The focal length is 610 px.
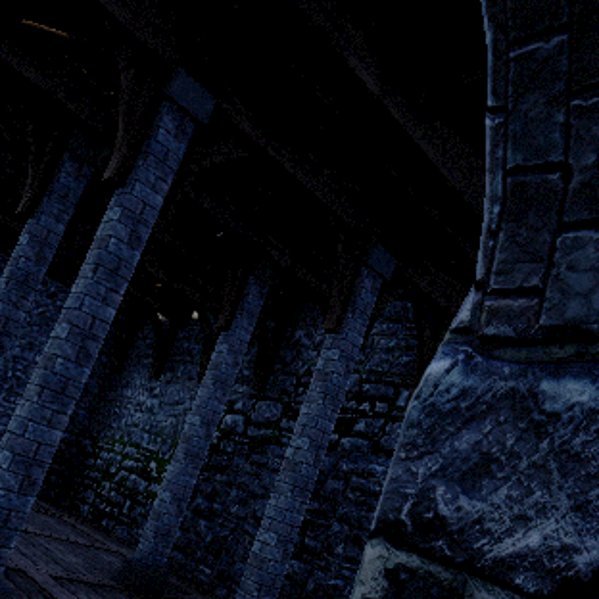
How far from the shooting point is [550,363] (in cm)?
144

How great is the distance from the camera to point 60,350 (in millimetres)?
5521

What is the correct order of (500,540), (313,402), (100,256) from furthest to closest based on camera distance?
(313,402) → (100,256) → (500,540)

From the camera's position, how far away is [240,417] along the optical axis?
12.8 meters

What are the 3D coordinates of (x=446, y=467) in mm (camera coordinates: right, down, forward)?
(369, 425, 1484)

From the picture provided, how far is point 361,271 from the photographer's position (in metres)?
8.34

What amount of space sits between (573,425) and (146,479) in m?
14.1

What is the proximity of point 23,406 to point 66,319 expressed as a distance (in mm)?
855

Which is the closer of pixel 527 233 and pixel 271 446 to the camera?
pixel 527 233

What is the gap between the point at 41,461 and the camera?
210 inches

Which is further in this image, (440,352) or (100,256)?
(100,256)

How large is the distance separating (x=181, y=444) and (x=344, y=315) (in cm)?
337

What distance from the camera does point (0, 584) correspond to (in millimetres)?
5051

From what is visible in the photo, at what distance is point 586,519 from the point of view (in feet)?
3.95

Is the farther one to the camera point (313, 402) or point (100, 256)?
point (313, 402)

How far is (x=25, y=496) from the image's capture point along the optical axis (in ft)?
17.1

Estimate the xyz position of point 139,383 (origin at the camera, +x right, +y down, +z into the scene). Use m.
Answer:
(-4.30, 2.35, 16.52)

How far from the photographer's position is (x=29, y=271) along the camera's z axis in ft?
25.4

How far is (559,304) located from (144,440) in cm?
1466

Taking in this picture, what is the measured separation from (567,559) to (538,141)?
1048 mm

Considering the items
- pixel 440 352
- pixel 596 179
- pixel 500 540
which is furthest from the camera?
pixel 440 352

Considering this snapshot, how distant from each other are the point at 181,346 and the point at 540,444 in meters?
15.0

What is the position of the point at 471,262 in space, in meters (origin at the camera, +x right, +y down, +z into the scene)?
(2.47, -0.48, 8.86)
